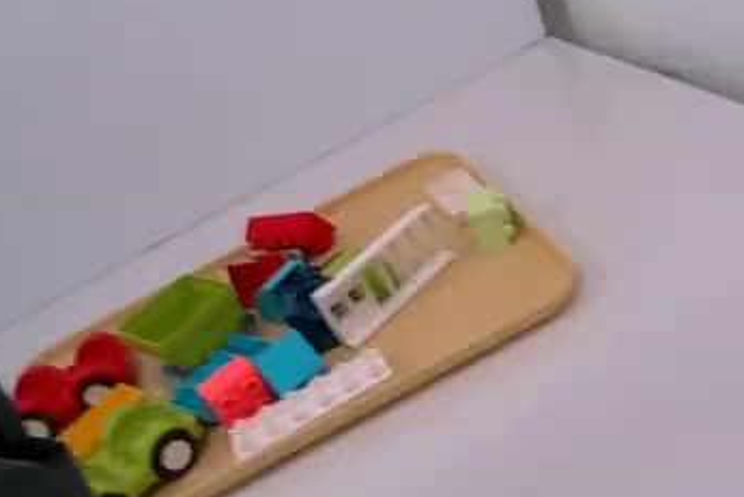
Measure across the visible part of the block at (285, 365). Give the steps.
Actual size ≈ 3.0 cm
Opposite edges: (267, 379), (310, 347)
Size in the image = sqrt((310 - 267)^2 + (379 - 347)^2) = 54 px
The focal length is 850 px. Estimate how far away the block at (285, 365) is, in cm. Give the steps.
Distance from the camera = focal length * actual size / size in the image = 850 * 3.0 / 54 = 47.2 cm
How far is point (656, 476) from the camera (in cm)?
35.8
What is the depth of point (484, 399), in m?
0.44
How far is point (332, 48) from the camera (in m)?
0.78
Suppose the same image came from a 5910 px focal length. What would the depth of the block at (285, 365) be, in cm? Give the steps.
Distance from the camera = focal length * actual size / size in the image = 5910 * 3.0 / 54 = 328.3 cm
